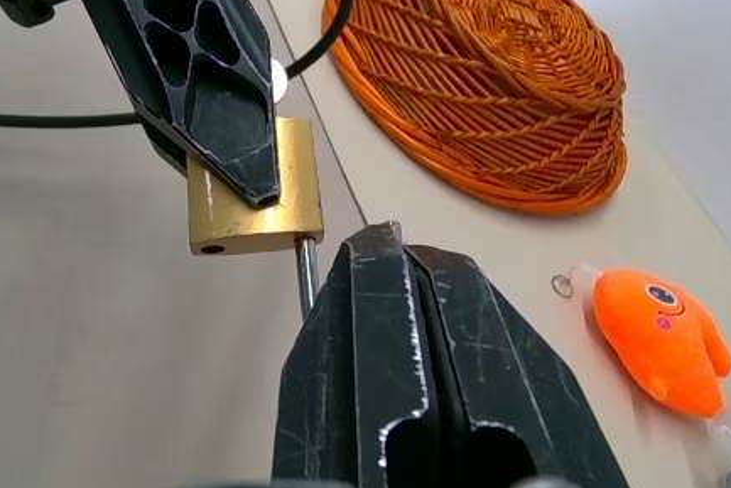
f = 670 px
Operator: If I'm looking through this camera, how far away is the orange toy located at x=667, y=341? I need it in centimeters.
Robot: Somewhere near 39.5 cm.
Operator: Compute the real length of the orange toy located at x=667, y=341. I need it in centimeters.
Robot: Estimated 10.1 cm.
